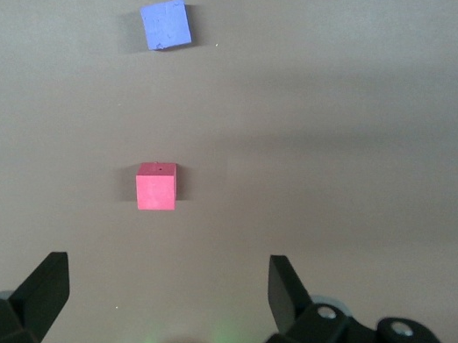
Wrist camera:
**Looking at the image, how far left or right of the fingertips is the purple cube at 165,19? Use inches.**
It's 1 in left.

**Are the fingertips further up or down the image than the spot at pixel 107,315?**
The fingertips are further up in the image.

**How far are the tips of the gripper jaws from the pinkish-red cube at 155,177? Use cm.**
That's about 37 cm.

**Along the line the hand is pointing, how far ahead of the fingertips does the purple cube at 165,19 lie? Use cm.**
Estimated 33 cm.

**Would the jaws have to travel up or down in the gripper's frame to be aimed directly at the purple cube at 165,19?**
Move the gripper up.

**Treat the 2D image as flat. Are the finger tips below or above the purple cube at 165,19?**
The finger tips appear below the purple cube at 165,19 in the 2D image.

